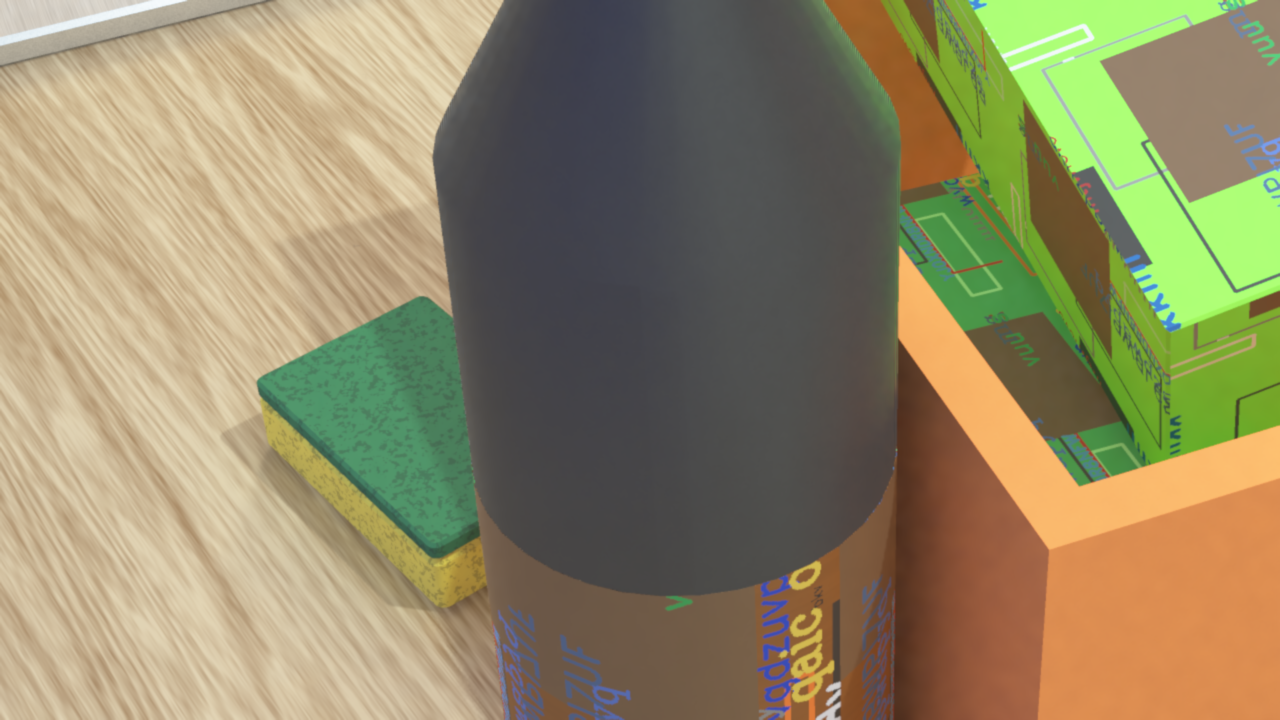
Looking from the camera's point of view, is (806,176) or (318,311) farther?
(318,311)

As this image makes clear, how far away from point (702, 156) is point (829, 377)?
0.06 m

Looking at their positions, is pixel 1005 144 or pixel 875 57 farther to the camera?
pixel 875 57

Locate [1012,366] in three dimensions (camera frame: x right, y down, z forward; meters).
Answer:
(0.096, 0.002, 0.675)

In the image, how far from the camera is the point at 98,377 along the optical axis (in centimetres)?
80.9

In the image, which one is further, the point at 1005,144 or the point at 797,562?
the point at 1005,144

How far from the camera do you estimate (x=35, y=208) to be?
34.59 inches

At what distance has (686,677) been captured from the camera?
0.52m

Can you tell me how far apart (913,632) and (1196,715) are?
70mm

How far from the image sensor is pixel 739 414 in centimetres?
47.9

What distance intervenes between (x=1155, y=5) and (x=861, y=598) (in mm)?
183

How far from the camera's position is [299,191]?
34.56 inches

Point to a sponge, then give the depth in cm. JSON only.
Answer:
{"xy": [388, 442], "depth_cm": 74.0}

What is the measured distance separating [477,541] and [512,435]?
223 mm

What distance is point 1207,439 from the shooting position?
0.62m

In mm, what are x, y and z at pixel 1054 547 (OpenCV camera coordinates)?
(78, 35, 492)

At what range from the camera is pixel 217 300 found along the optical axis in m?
0.83

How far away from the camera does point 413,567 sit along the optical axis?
72.5 centimetres
